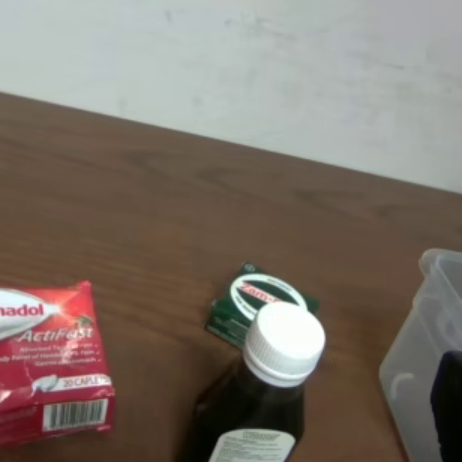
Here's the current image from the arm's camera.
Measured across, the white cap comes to 1.1 inches.
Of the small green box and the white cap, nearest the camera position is the white cap.
